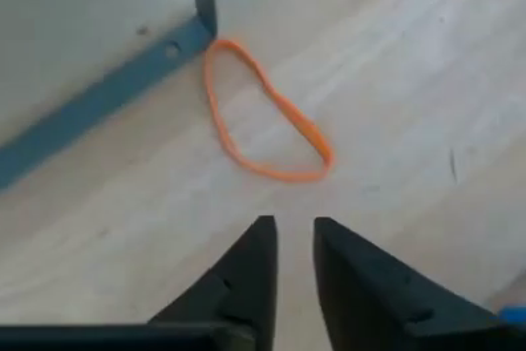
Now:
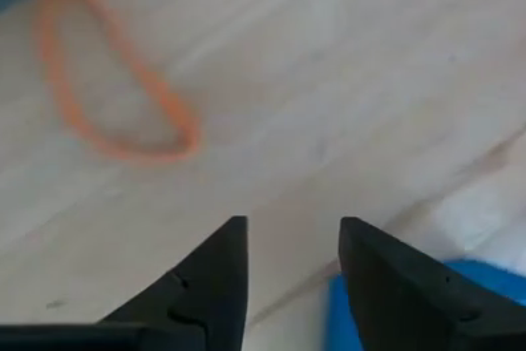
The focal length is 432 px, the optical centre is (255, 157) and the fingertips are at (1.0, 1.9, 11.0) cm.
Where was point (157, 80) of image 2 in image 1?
[297, 112]
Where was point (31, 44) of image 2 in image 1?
[198, 89]
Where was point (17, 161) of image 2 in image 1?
[185, 187]
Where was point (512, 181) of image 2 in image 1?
out of view
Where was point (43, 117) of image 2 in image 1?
[207, 149]
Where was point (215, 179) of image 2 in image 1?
[353, 202]
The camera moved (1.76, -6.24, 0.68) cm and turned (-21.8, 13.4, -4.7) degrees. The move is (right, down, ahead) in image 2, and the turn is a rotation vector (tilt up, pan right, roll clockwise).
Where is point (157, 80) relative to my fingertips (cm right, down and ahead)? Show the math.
Match in image 1: (297, 112)
Lens distortion: small
Corrected for the turn = (297, 112) rotated by (21.8, -13.4, 4.7) degrees = (205, -72)
Shift in y = -72 - 80 = -152 px
Pixels from centre = -72 - 157 = -229 px
Depth = (focal length * move down - pixels from centre * move ahead) / shift = (432 * (-6.24) - (-229) * 0.68) / (-152) = (-2695.68 - (-155.72)) / (-152) = -2539.96 / (-152) = 16.7 cm
Right of the camera = (x - centre x) * depth / focal length = (157 - 255) * 16.7 / 432 = -3.8 cm
Down from the camera = (y - centre y) * depth / focal length = (80 - 157) * 16.7 / 432 = -3.0 cm
Offset = (right, down, depth) - fingertips = (-3.8, -3.0, 16.7) - (1.0, 1.9, 11.0) = (-4.8, -4.9, 5.7) cm
Would closing now pinch that exact spot? no
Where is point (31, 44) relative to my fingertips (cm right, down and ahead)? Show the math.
Match in image 1: (198, 89)
Lens distortion: small
Corrected for the turn = (198, 89) rotated by (21.8, -13.4, 4.7) degrees = (86, -123)
Shift in y = -123 - 44 = -167 px
Pixels from centre = -123 - 157 = -280 px
Depth = (focal length * move down - pixels from centre * move ahead) / shift = (432 * (-6.24) - (-280) * 0.68) / (-167) = (-2695.68 - (-190.4)) / (-167) = -2505.28 / (-167) = 15.0 cm
Right of the camera = (x - centre x) * depth / focal length = (31 - 255) * 15.0 / 432 = -7.8 cm
Down from the camera = (y - centre y) * depth / focal length = (44 - 157) * 15.0 / 432 = -3.9 cm
Offset = (right, down, depth) - fingertips = (-7.8, -3.9, 15.0) - (1.0, 1.9, 11.0) = (-8.8, -5.8, 4.0) cm
Would closing now pinch that exact spot? no
